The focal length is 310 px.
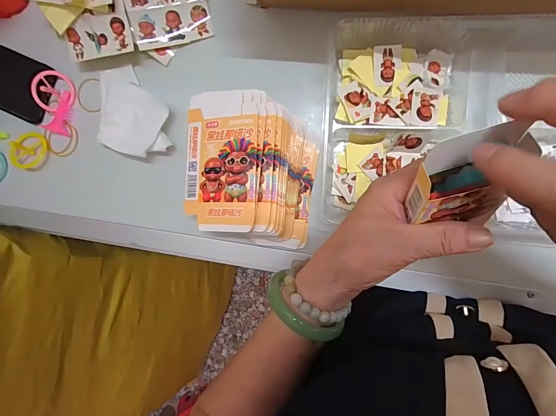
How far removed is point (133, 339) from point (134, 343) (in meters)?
0.01

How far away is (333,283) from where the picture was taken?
0.753ft

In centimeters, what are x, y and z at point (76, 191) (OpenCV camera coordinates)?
(-26.8, -2.2, 41.0)

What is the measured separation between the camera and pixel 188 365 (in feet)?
2.93

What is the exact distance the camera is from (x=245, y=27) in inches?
14.35

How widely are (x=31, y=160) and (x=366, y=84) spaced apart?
0.43 m

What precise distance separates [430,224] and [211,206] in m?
0.20

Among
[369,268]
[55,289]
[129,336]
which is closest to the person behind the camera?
[369,268]

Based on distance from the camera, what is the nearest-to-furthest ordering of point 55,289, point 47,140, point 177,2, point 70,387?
1. point 177,2
2. point 47,140
3. point 55,289
4. point 70,387

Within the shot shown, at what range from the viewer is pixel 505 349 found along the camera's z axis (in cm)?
23.0

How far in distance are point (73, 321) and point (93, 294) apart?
0.162ft

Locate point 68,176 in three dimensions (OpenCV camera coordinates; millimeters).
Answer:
(-277, -42, 410)

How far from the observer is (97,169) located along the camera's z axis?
420mm

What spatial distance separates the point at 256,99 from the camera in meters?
0.32

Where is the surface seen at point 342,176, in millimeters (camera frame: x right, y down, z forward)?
(72, -35, 348)

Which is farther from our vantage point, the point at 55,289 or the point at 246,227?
the point at 55,289

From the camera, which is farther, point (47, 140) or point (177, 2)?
point (47, 140)

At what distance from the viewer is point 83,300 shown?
0.52m

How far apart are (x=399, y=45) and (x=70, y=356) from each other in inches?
26.14

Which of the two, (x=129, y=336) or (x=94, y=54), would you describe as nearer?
(x=94, y=54)

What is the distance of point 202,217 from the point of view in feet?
1.05

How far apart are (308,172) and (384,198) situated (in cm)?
15.0

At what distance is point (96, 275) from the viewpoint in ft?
1.74
